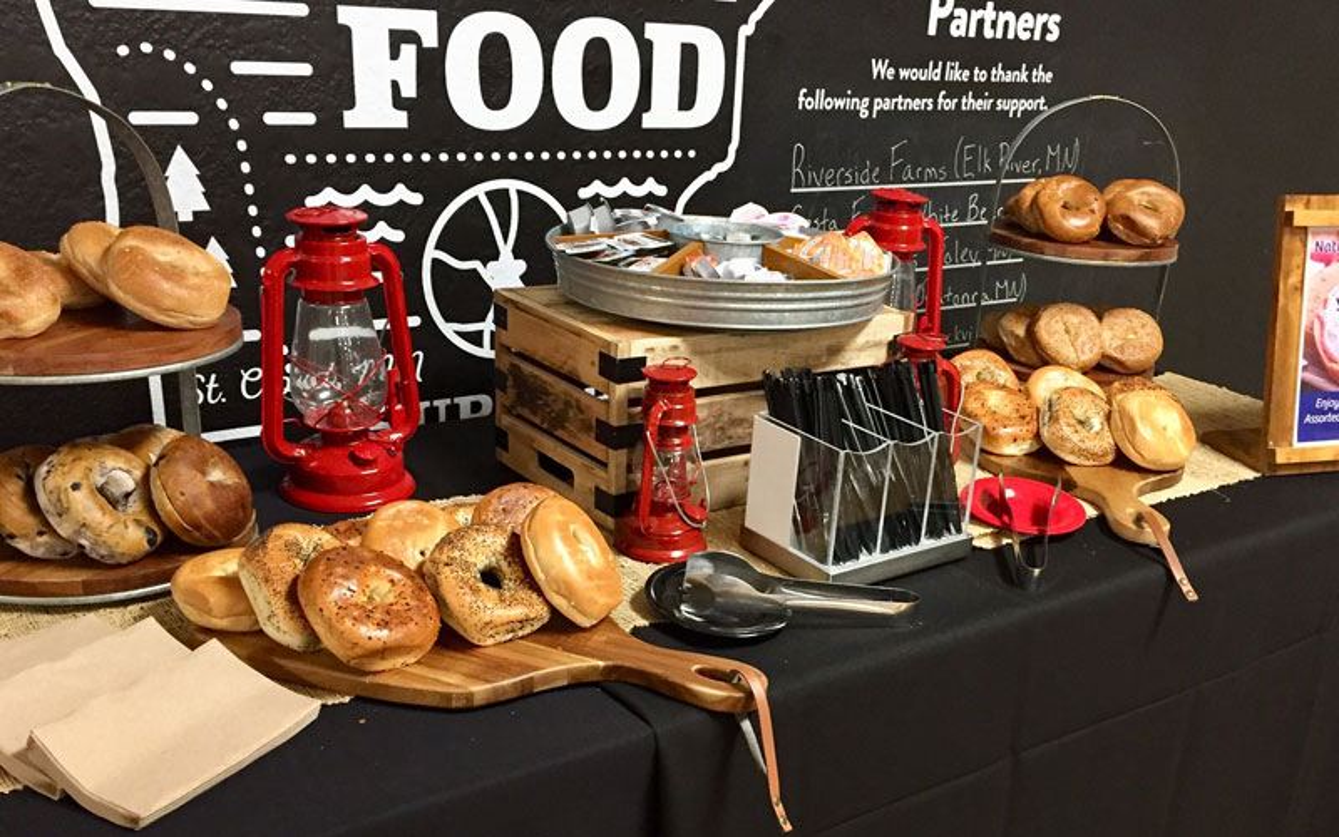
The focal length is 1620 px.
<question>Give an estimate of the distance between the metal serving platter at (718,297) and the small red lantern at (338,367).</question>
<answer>1.2 ft.</answer>
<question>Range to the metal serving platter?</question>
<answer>4.9 ft.</answer>
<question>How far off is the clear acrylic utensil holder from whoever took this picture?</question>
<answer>4.8 ft.</answer>
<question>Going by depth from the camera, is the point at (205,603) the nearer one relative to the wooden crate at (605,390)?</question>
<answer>Yes.</answer>
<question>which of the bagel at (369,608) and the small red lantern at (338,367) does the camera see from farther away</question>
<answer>The small red lantern.</answer>
